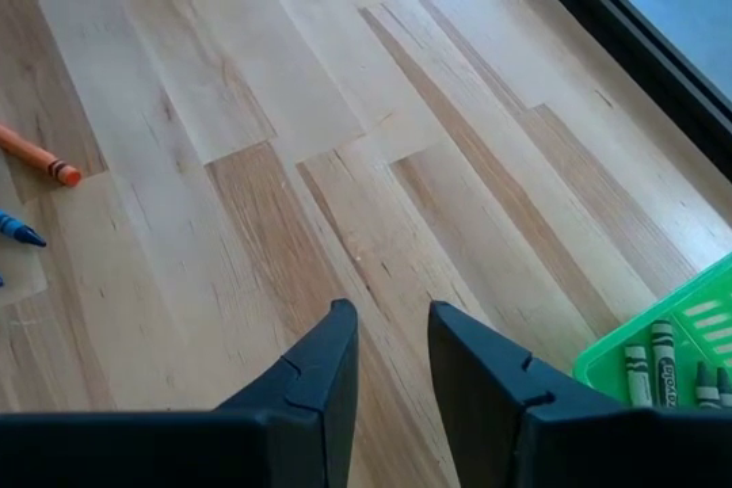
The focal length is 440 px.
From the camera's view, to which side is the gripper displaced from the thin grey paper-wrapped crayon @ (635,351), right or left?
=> Left.
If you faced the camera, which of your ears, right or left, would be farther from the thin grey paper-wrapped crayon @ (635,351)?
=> Right.
